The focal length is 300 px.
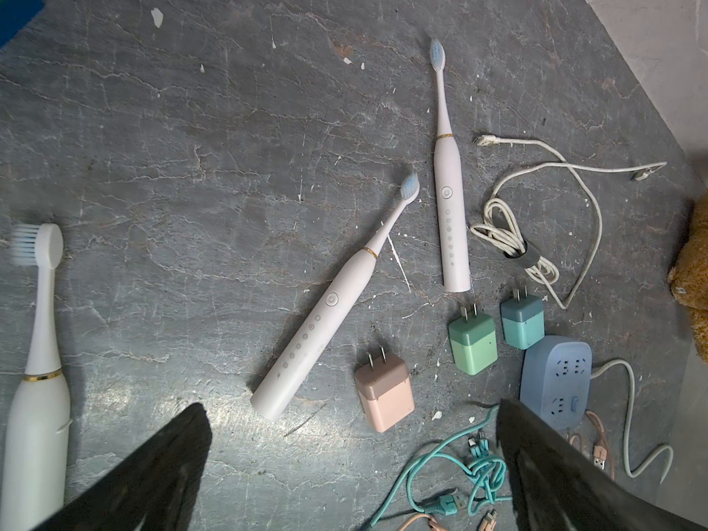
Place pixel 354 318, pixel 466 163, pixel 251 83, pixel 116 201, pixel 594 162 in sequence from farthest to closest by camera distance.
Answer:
pixel 594 162
pixel 466 163
pixel 354 318
pixel 251 83
pixel 116 201

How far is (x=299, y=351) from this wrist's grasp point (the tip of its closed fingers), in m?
0.127

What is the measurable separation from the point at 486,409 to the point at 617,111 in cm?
43.1

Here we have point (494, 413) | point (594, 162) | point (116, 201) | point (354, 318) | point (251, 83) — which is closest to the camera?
point (116, 201)

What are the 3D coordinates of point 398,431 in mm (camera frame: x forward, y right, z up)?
(289, 42, -148)

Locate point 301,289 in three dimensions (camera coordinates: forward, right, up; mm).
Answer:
(236, -42, -17)

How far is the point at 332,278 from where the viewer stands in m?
0.247

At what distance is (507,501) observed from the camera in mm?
372

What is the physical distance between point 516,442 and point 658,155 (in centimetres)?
63.7

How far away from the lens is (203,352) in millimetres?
209

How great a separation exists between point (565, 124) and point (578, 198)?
0.092m

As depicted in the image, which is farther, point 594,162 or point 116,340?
point 594,162

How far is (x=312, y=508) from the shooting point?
257 millimetres

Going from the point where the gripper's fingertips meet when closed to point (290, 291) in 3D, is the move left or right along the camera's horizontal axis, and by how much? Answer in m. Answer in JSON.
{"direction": "left", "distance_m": 0.050}

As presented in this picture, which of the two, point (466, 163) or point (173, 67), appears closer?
point (173, 67)

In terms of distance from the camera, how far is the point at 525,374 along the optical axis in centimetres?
35.6

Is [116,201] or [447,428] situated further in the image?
[447,428]

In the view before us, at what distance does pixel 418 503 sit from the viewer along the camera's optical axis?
1.010ft

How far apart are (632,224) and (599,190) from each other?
0.350ft

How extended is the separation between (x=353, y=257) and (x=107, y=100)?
183mm

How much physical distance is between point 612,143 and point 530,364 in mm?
322

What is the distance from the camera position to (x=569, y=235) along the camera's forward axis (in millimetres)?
386

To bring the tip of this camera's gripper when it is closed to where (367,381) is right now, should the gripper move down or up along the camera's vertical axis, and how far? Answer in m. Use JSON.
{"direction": "down", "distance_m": 0.041}

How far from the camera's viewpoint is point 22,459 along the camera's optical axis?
159mm

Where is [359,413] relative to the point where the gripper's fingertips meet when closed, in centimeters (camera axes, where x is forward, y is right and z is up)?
(17.3, 0.4, -7.7)

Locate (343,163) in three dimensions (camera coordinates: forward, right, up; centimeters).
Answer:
(24.2, -0.9, 7.9)

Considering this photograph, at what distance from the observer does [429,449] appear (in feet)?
1.014
